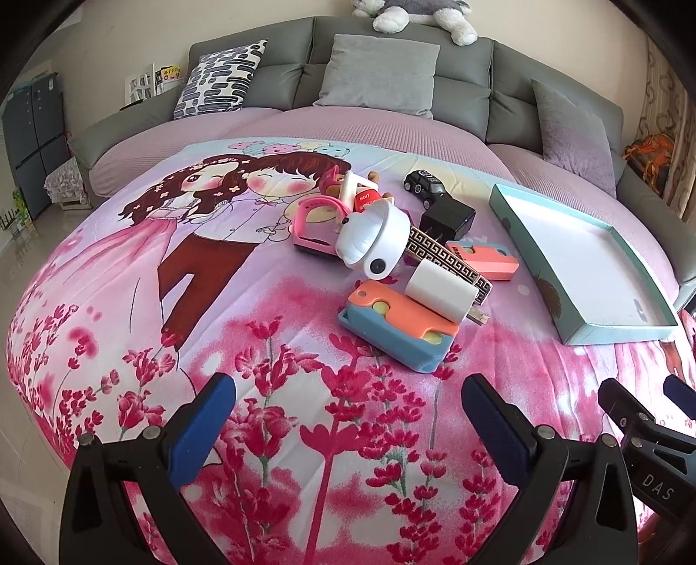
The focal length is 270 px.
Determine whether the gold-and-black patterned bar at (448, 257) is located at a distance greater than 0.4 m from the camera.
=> no
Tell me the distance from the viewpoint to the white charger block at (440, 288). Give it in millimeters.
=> approx. 156 mm
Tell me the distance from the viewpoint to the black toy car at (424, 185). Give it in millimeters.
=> approx. 282 mm
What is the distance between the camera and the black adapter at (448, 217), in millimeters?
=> approx. 234 mm
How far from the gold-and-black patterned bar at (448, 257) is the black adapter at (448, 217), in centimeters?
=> approx. 7.1 cm
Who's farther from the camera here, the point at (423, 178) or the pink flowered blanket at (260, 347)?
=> the point at (423, 178)
